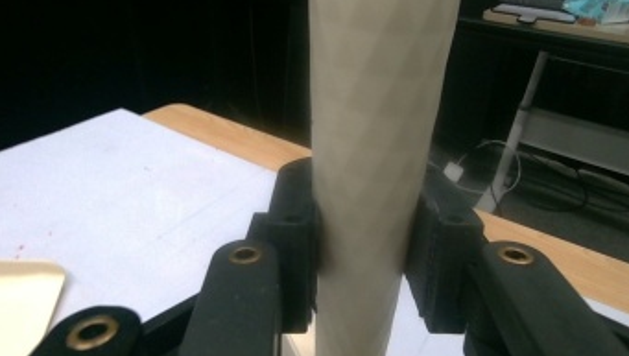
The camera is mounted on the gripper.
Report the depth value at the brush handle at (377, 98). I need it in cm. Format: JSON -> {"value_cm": 6.6}
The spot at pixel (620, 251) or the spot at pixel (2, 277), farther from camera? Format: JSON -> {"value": "spot at pixel (620, 251)"}
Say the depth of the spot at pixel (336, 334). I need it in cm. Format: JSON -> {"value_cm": 10.4}
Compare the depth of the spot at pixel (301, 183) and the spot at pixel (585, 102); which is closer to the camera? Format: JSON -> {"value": "spot at pixel (301, 183)"}
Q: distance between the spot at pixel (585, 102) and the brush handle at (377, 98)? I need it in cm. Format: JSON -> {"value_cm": 162.1}
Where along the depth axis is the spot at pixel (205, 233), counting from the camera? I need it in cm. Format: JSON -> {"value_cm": 37.5}
